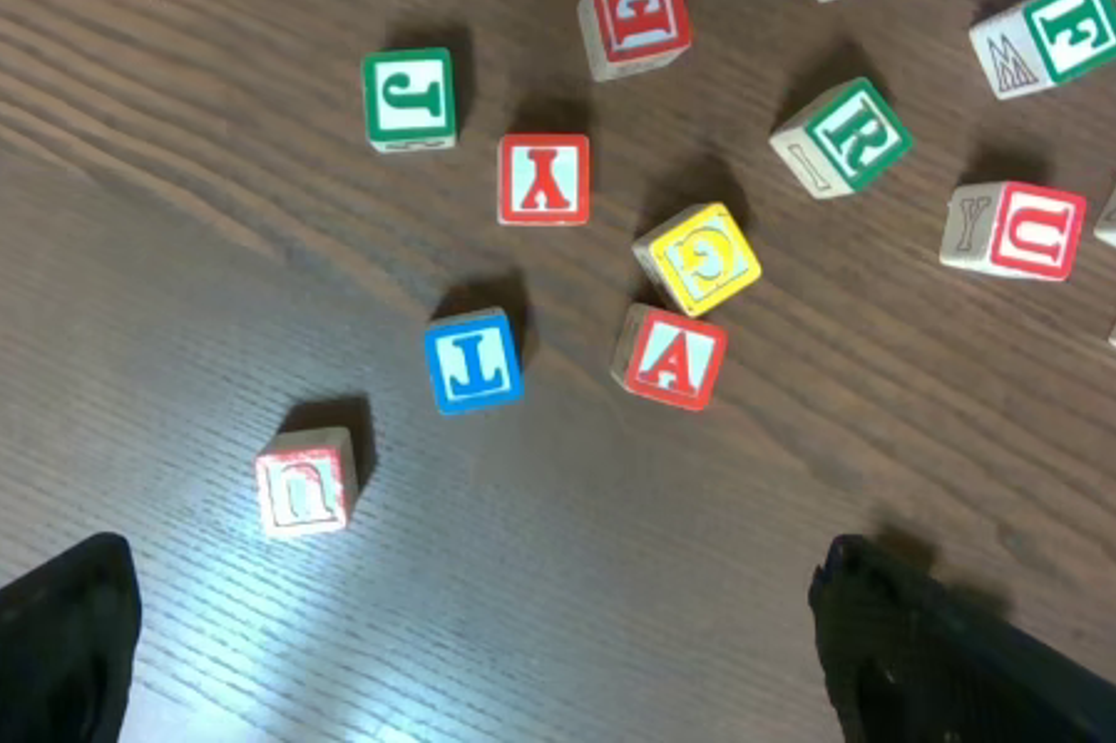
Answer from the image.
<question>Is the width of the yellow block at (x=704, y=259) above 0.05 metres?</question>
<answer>no</answer>
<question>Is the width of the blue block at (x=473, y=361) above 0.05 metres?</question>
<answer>no</answer>
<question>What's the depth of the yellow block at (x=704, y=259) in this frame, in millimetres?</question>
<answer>~278 millimetres</answer>
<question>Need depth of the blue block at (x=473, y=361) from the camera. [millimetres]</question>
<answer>~279 millimetres</answer>
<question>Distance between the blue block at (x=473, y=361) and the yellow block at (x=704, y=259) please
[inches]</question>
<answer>~3.4 inches</answer>
